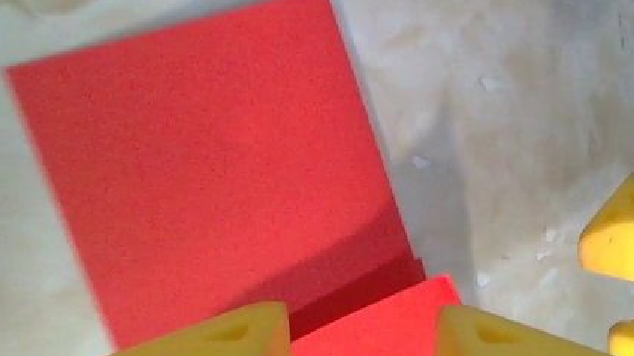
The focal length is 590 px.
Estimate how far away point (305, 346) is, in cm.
17.6
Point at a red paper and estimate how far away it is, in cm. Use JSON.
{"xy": [210, 154], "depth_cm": 16.7}
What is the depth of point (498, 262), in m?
0.23
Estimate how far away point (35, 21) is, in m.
0.14
